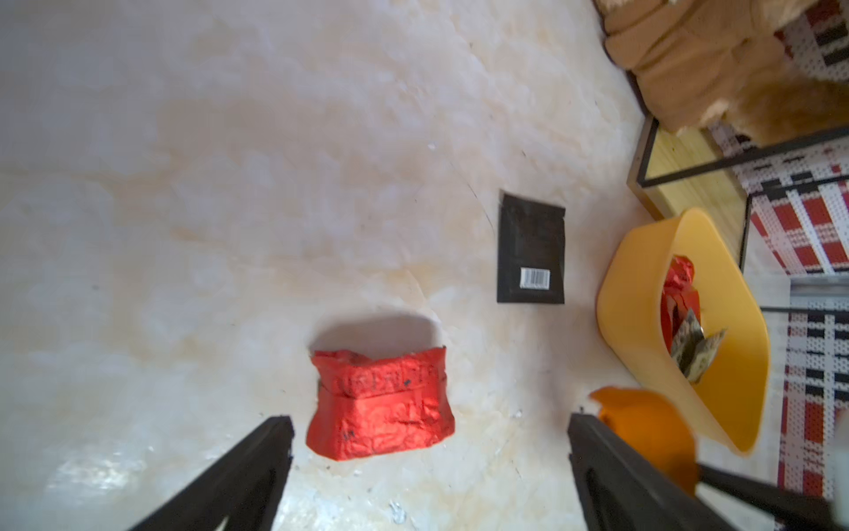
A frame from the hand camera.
1. am I lined up on the crinkled red tea bag near column 381, row 404 to within 0.03 metres
no
2. What is the separation between the fingertips and the barcode near column 535, row 279?
0.205 metres
3. I'd like the distance from the camera to the crinkled red tea bag near column 381, row 404.
0.175 metres
